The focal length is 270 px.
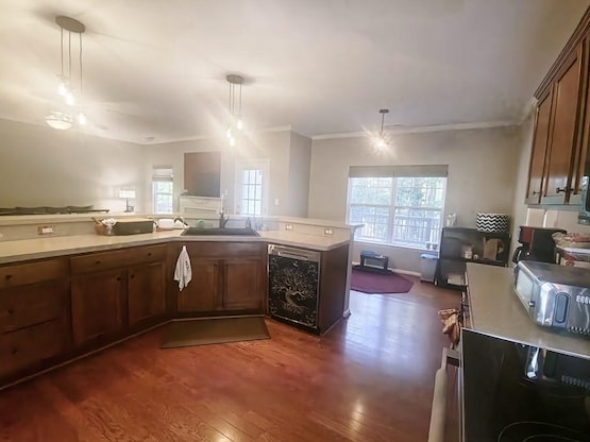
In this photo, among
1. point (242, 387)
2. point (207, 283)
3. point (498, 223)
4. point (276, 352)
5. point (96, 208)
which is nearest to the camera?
point (242, 387)

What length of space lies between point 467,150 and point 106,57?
5043mm

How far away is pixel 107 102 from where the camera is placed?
415 cm

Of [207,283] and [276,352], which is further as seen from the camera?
[207,283]

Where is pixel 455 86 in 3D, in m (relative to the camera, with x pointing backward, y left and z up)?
(-2.99, -1.73, 1.45)

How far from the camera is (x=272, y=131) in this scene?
5.29 m

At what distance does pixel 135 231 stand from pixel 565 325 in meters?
3.11

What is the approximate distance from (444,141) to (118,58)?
4722 mm

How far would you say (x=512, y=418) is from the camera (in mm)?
637

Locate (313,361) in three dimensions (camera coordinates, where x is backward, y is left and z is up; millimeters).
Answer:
(-2292, -148, -1191)

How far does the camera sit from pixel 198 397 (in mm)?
1807

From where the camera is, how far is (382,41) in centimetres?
217

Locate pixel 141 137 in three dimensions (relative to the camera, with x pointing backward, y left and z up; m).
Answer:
(-6.73, 3.83, 2.08)

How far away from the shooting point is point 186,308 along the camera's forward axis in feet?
9.27

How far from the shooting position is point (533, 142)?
2.56 m

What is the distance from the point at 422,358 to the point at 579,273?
1.51m

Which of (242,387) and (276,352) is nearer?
(242,387)

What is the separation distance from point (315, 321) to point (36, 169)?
6.68 m

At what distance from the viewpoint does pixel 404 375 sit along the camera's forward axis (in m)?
2.17

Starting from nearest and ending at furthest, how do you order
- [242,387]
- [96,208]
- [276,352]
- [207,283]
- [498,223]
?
1. [242,387]
2. [276,352]
3. [207,283]
4. [498,223]
5. [96,208]

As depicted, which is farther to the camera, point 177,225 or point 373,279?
point 373,279

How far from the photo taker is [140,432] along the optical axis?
1.52 meters

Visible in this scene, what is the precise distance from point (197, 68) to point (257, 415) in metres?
3.13
